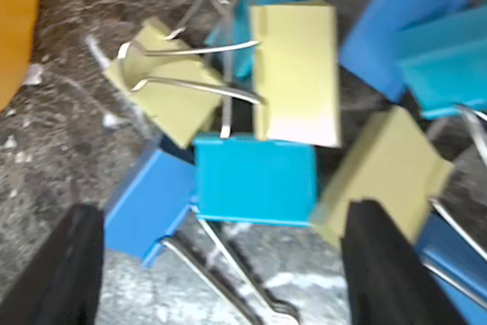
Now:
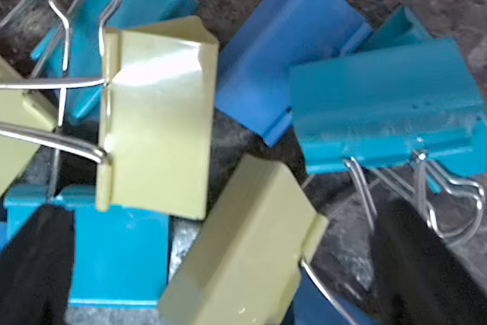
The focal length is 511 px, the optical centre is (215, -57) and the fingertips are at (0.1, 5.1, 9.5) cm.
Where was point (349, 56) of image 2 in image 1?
[447, 17]
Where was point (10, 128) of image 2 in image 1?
[195, 84]
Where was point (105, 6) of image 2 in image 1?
out of view
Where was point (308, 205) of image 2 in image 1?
[429, 148]
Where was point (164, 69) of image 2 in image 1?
[296, 26]
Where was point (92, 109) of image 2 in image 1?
[248, 71]
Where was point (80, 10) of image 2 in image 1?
[237, 6]
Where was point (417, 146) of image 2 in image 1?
out of view
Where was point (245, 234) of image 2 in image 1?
[370, 158]
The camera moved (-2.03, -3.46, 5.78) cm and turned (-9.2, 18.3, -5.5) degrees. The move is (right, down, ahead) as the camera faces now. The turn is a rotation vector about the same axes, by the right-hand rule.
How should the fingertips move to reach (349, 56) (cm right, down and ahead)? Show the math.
In image 1: (447, 17)
Lens distortion: small
Corrected for the turn = (447, 17) rotated by (9.2, -18.3, 5.5) degrees = (265, -56)
Parallax in y = -56 - 56 = -112 px
Pixels from centre = -56 - (-57) = 1 px
Depth = (focal length * move down - pixels from centre * move ahead) / parallax = (511 * (-3.46) - 1 * 5.78) / (-112) = (-1768.06 - 5.78) / (-112) = -1773.84 / (-112) = 15.8 cm
Right of the camera: about 4.2 cm
Down from the camera: about 3.3 cm
Offset = (right, down, depth) - fingertips = (4.2, 3.3, 15.8) - (0.1, 5.1, 9.5) = (4.1, -1.8, 6.3) cm
Between the fingers? no
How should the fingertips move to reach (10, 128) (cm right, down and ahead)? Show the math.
In image 1: (195, 84)
Lens distortion: small
Corrected for the turn = (195, 84) rotated by (9.2, -18.3, 5.5) degrees = (16, -6)
Parallax in y = -6 - 128 = -134 px
Pixels from centre = -6 - (-57) = 51 px
Depth = (focal length * move down - pixels from centre * move ahead) / parallax = (511 * (-3.46) - 51 * 5.78) / (-134) = (-1768.06 - 294.78) / (-134) = -2062.84 / (-134) = 15.4 cm
Right of the camera: about -6.2 cm
Down from the camera: about 5.2 cm
Offset = (right, down, depth) - fingertips = (-6.2, 5.2, 15.4) - (0.1, 5.1, 9.5) = (-6.3, 0.1, 5.9) cm
Between the fingers? no
